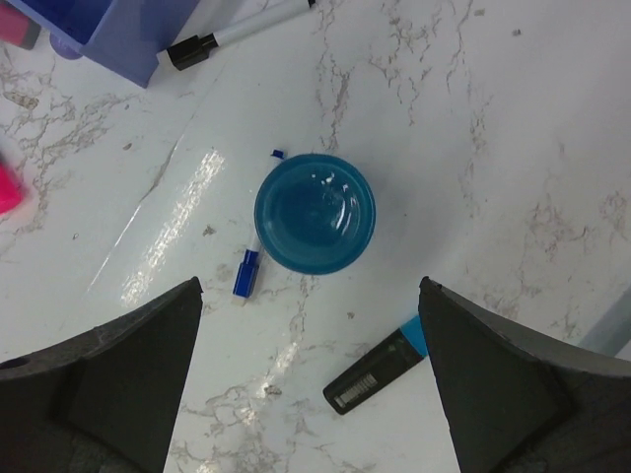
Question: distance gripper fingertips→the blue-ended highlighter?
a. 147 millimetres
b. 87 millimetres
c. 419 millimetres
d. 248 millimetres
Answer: a

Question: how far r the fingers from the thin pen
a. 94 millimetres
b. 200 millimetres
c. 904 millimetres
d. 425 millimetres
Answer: b

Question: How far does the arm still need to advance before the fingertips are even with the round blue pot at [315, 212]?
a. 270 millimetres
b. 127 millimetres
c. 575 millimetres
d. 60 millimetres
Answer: d

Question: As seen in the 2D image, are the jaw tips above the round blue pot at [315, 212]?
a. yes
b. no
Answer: b

